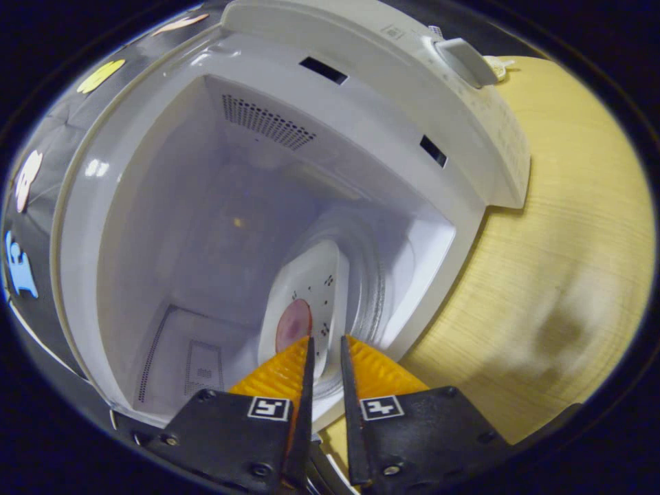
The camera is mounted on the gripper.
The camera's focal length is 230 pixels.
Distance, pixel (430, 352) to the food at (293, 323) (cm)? 13.4 centimeters
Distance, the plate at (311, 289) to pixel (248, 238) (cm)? 21.9 centimeters
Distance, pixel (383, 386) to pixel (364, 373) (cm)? 1.5 centimeters
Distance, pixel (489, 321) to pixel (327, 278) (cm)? 14.2 centimeters
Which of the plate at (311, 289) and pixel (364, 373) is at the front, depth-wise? pixel (364, 373)
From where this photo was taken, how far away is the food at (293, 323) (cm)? 19.9 centimeters
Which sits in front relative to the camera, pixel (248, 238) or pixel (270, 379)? pixel (270, 379)
